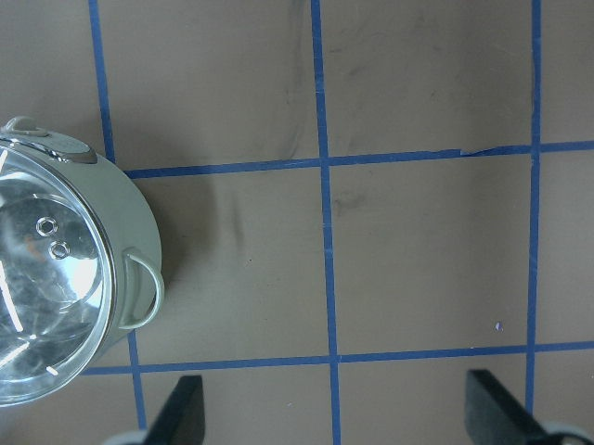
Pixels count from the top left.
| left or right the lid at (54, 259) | left |
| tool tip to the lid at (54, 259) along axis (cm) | 28.6 |
